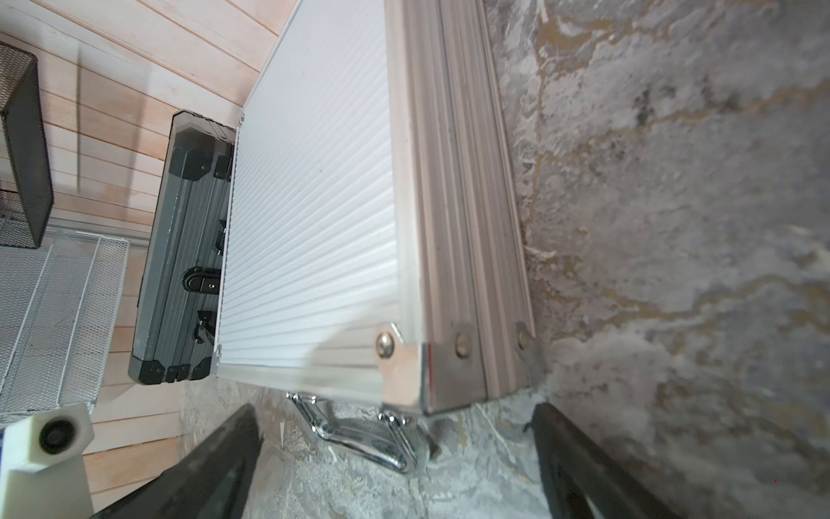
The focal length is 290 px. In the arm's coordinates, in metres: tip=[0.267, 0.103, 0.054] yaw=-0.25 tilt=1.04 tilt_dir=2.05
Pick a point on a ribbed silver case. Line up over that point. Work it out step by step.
Ribbed silver case: pixel (373, 245)
Going straight down, the gripper lands at: (478, 401)
Offset right in the image ≈ 0.007 m (measured in the arm's xy plane; from this camera angle, the point appears left of the landing spot)
Offset up in the image ≈ 0.051 m
Image right, in the arm's axes = (cos(yaw), sin(yaw)) = (cos(-0.25), sin(-0.25)) = (0.969, -0.247)
Image up, in the arm's axes = (-sin(yaw), cos(yaw)) = (0.247, 0.969)
Move = offset right · image right + offset up · image up = 0.007 · (0.969, -0.247) + 0.051 · (0.247, 0.969) = (0.019, 0.048) m
Goal = tip + move = (0.267, 0.103) + (0.019, 0.048) = (0.286, 0.151) m
Length of the move = √(0.019² + 0.048²) = 0.052 m
Lined up before the move (within 0.02 m)? 0.052 ≥ 0.02, so no
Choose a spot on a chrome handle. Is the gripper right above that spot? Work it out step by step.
Chrome handle: pixel (399, 453)
Going straight down, the gripper lands at: (478, 401)
Offset right in the image ≈ -0.050 m
Offset up in the image ≈ -0.031 m
Image right, in the arm's axes = (cos(yaw), sin(yaw)) = (cos(-0.25), sin(-0.25)) = (0.969, -0.247)
Image up, in the arm's axes = (-sin(yaw), cos(yaw)) = (0.247, 0.969)
Move = offset right · image right + offset up · image up = -0.050 · (0.969, -0.247) + (-0.031) · (0.247, 0.969) = (-0.056, -0.018) m
Goal = tip + move = (0.267, 0.103) + (-0.056, -0.018) = (0.211, 0.085) m
Length of the move = √((-0.056)² + (-0.018)²) = 0.059 m
Lined up (within 0.02 m)? 0.059 ≥ 0.02, so no
